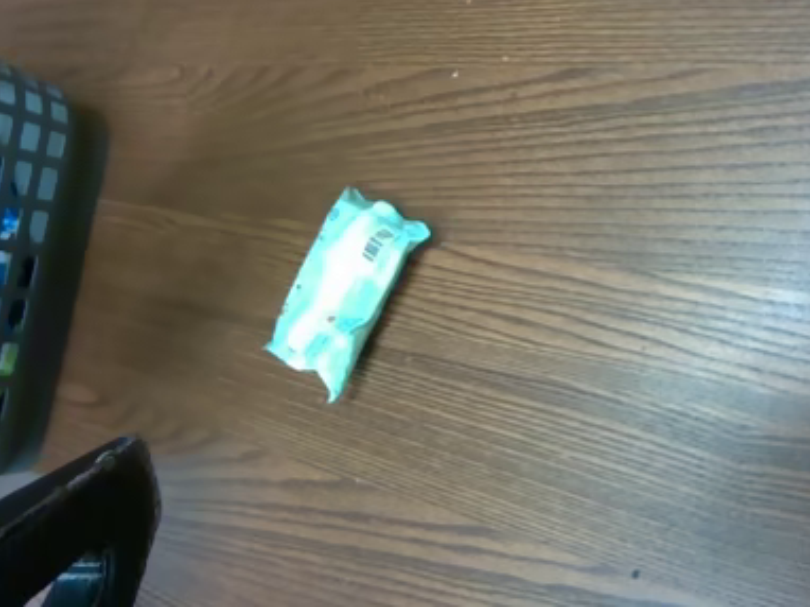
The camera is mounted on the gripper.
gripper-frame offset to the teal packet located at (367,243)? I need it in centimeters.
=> 7.8 cm to the left / 12.5 cm down / 32.4 cm forward.
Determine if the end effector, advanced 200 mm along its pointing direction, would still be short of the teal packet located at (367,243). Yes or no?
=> Yes.
